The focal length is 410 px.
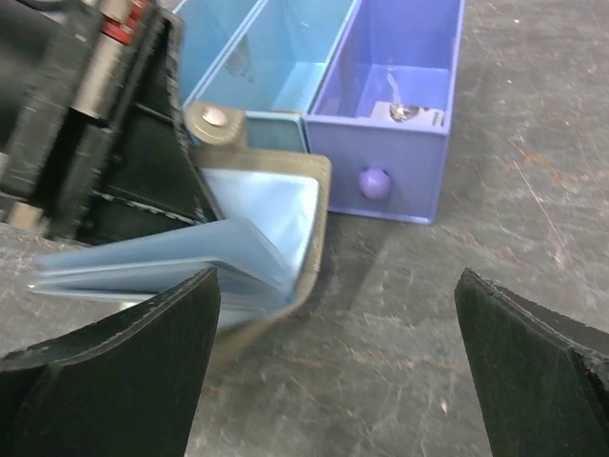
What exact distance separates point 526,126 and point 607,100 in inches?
2.67

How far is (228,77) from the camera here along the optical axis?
28.1 centimetres

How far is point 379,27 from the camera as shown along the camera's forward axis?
0.328 m

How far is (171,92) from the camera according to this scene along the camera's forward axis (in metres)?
0.169

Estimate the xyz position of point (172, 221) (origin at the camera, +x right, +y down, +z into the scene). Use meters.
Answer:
(-0.058, -0.003, 0.190)

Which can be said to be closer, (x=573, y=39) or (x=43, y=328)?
(x=43, y=328)

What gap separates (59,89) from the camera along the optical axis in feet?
0.479

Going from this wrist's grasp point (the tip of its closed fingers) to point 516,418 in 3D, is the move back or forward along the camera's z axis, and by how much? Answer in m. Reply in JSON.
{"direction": "back", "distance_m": 0.055}

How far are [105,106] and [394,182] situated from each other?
0.148 meters

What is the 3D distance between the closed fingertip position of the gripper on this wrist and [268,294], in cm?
3.7

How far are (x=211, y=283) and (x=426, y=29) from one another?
28.1 centimetres

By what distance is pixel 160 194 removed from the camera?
18.4 centimetres

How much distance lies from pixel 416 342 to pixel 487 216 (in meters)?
0.095

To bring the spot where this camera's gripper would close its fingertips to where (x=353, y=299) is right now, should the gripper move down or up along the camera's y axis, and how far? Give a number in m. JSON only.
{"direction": "down", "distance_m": 0.023}

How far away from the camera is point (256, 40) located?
1.013ft

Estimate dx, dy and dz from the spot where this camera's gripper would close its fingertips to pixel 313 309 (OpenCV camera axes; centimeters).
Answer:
(-0.6, 2.9, 8.6)

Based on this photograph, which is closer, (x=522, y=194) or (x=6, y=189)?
(x=6, y=189)

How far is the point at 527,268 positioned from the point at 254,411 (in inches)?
6.58

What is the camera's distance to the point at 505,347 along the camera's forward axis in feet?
0.327

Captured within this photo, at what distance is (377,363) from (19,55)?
0.643ft

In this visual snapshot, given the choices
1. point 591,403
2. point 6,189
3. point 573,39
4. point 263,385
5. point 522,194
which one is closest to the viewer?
point 591,403

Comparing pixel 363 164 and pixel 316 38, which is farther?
pixel 316 38

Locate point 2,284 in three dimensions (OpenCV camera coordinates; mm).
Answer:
(-202, 37, 293)

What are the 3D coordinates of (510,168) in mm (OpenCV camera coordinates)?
(140, -41, 268)

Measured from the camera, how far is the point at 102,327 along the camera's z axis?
0.095m

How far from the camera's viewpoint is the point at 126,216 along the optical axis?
0.182 metres

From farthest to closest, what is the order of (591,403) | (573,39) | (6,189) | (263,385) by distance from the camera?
(573,39) > (263,385) > (6,189) > (591,403)
